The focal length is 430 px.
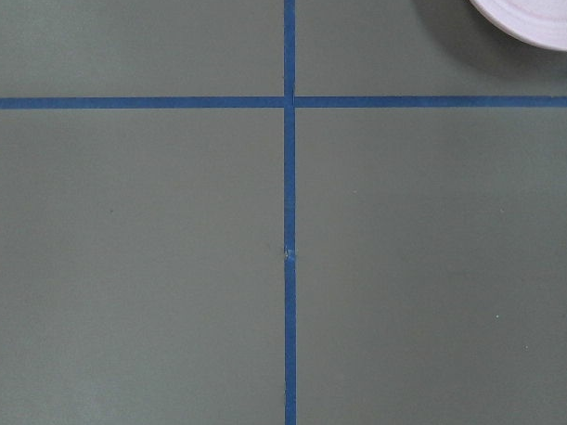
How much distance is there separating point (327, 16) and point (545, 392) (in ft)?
1.277

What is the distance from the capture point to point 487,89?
0.382m

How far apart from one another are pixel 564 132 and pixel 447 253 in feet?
0.492

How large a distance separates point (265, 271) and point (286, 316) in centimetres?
4.5

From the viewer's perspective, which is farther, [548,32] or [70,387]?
[70,387]

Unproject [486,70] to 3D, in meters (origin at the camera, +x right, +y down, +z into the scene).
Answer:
(0.180, -0.126, 0.382)

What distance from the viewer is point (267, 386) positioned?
15.23 inches

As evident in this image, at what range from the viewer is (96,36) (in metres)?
0.383

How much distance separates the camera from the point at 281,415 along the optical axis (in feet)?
1.271

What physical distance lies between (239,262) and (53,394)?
20.7 cm

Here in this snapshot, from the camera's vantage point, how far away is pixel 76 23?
1.256ft

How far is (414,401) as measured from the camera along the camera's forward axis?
38.7 cm

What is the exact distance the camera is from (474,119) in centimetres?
38.3

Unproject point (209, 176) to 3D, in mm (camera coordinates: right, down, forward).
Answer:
(-66, -32, 384)

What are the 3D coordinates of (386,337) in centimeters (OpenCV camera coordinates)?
(9.2, 11.2, 38.6)

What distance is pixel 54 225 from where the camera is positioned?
386 millimetres

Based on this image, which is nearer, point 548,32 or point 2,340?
point 548,32

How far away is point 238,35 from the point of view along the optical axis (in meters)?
0.382

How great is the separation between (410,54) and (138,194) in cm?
27.1

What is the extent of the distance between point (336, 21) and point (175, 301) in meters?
0.286
